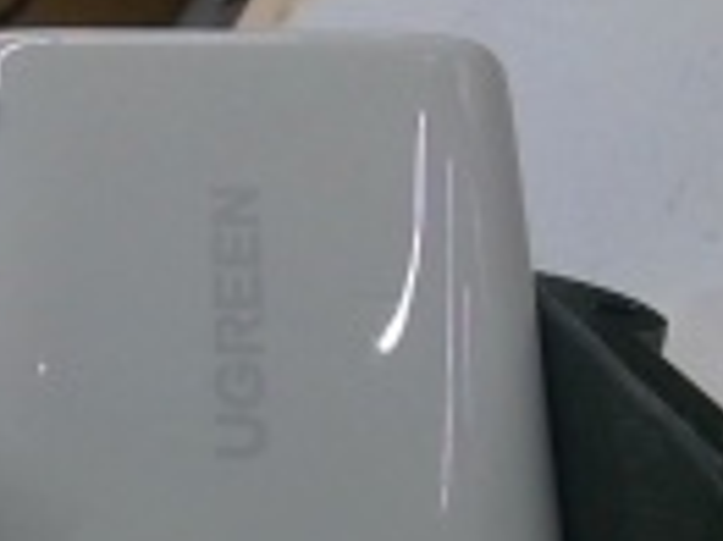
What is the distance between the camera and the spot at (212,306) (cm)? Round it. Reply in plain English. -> The camera is separated from the spot at (212,306) by 9 cm.
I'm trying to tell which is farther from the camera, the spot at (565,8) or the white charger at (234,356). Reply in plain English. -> Of the spot at (565,8) and the white charger at (234,356), the more distant from the viewpoint is the spot at (565,8).
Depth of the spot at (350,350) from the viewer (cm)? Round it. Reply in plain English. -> The camera sees the spot at (350,350) at a depth of 9 cm.
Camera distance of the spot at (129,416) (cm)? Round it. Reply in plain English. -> Looking through the camera, the spot at (129,416) is about 9 cm away.
